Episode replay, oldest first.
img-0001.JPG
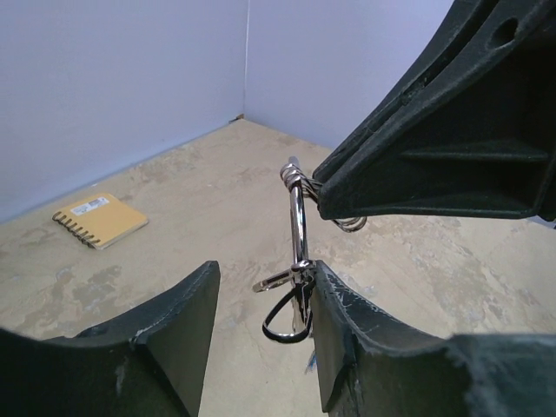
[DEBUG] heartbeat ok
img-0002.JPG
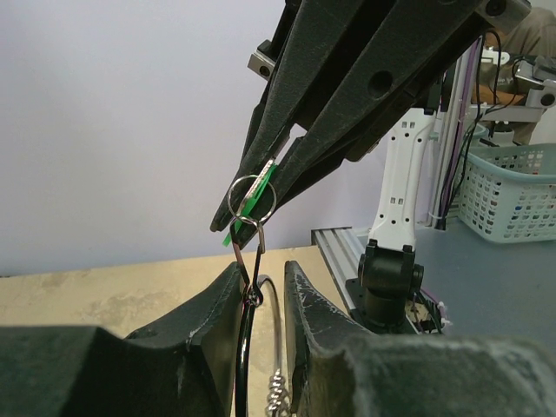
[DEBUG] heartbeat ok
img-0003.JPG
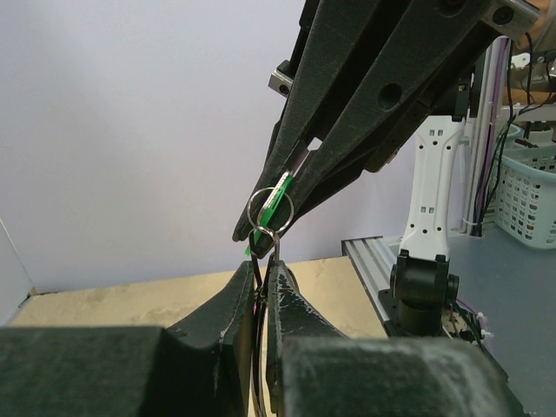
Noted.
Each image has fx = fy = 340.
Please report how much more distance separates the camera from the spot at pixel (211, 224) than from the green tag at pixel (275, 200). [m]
0.621 m.

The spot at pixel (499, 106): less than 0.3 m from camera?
No.

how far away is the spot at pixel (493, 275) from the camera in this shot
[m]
0.638 m.

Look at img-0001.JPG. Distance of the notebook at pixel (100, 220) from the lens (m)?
0.467 m.

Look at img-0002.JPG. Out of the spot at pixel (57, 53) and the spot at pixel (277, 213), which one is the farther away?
The spot at pixel (277, 213).

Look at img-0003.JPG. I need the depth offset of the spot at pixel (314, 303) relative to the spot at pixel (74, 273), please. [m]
-0.147 m.

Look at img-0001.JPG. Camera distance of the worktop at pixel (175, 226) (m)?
0.490 m.

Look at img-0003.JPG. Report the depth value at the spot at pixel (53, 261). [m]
0.764 m.

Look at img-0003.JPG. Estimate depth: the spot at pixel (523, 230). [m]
0.691 m.

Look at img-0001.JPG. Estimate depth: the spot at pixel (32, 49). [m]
0.444 m.

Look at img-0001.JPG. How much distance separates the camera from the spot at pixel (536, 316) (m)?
0.425 m.

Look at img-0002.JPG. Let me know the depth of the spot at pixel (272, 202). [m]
0.126 m.

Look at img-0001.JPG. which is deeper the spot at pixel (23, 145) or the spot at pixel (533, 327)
The spot at pixel (23, 145).

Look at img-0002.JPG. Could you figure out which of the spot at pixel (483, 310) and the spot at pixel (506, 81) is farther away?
The spot at pixel (506, 81).

